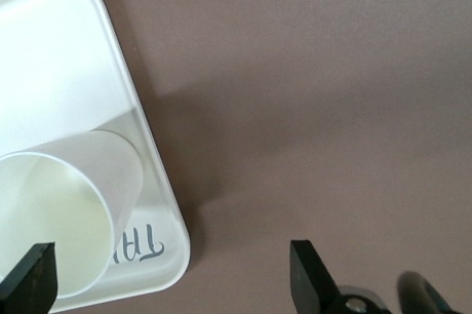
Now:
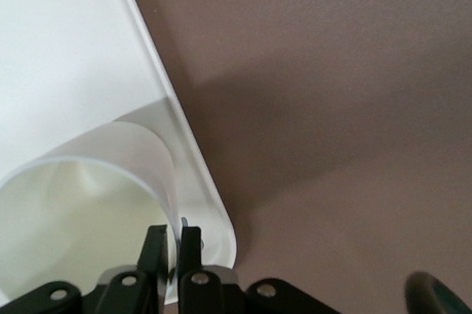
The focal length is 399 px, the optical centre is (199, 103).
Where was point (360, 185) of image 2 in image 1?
[292, 200]
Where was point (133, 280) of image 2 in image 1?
on the gripper
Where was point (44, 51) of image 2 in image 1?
[36, 74]
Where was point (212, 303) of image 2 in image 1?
on the gripper
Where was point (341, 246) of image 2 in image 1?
[274, 250]
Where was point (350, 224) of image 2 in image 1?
[282, 231]
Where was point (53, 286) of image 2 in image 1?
on the gripper
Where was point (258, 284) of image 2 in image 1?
on the gripper
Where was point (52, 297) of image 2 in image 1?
on the gripper
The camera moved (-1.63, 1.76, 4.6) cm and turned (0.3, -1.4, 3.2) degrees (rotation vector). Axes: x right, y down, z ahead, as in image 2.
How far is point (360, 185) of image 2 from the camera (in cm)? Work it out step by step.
In image 1: (292, 200)
Lens distortion: small
Without the rotation = (292, 200) rotated by (-0.3, 1.4, -3.2) degrees = (308, 197)
Shift in x = 308 − 360 = -52 px
Pixels from centre = 308 − 199 = 109 px
Depth = (focal length × move right − pixels from centre × move ahead) ÷ shift = (399 × (-1.63) − 109 × 4.6) ÷ (-52) = (-650.37 − 501.4) ÷ (-52) = -1151.77 ÷ (-52) = 22.1 cm
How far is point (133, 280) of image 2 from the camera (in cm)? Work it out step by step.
In image 1: it moves with the camera, so can't triangulate
Depth by eye ≈ 11.8 cm
